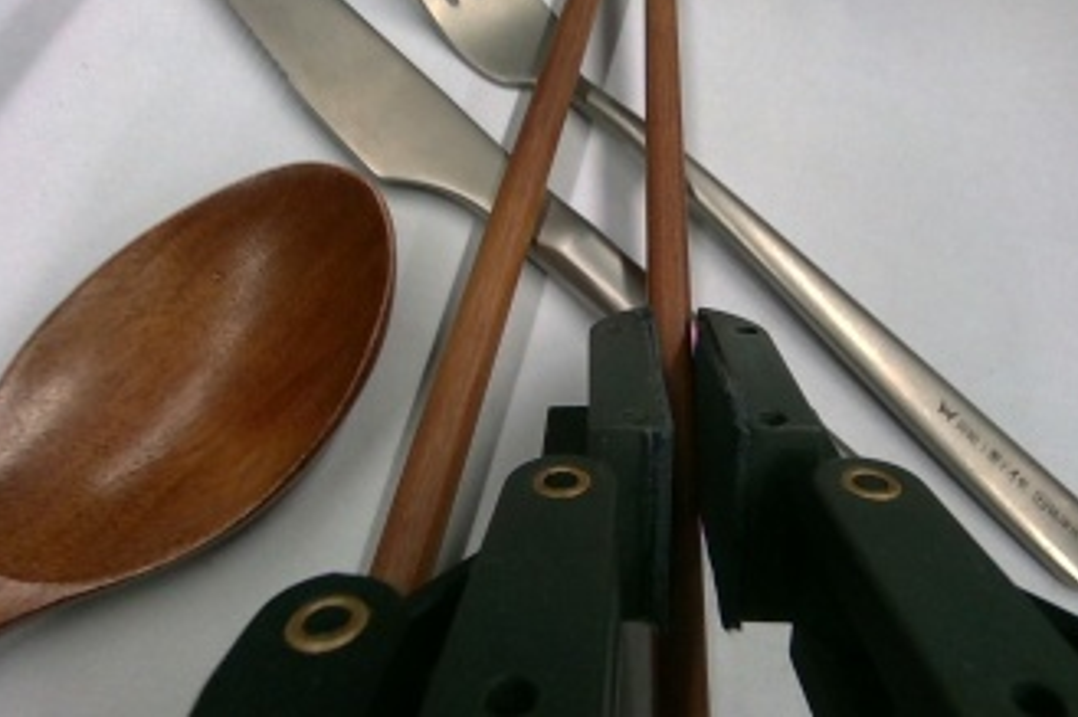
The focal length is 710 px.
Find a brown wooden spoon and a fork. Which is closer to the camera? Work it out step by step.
Brown wooden spoon: pixel (172, 397), depth: about 9.4 cm
Fork: pixel (496, 21), depth: about 14.5 cm
Comparison: 9.4 < 14.5
Closer: brown wooden spoon
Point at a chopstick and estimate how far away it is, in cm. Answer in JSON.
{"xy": [417, 515], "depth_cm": 8.6}
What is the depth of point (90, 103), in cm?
12.5
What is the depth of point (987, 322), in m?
0.135
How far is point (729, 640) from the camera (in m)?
0.099
